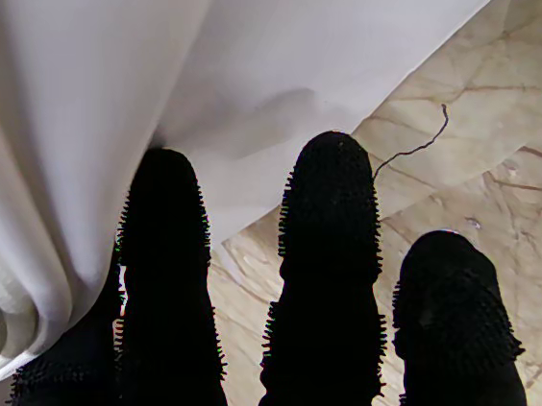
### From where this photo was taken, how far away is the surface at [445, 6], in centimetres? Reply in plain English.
Relative to the camera, the surface at [445, 6] sits at a depth of 13.5 cm.

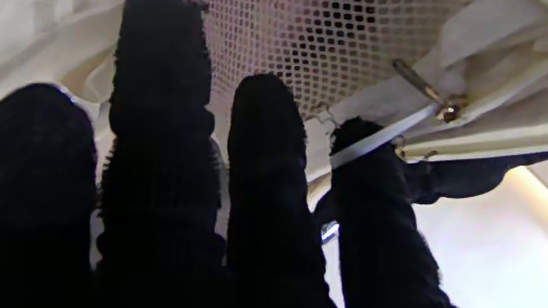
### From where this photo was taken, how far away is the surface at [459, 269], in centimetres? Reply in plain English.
Relative to the camera, the surface at [459, 269] sits at a depth of 85.3 cm.

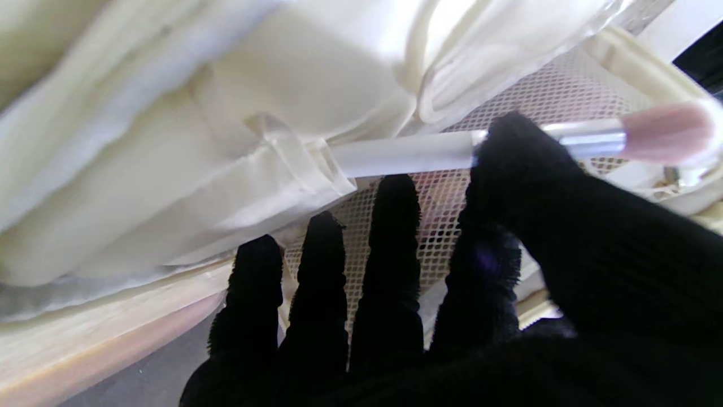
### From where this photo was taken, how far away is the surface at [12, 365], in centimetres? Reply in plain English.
Relative to the camera, the surface at [12, 365] sits at a depth of 21.2 cm.

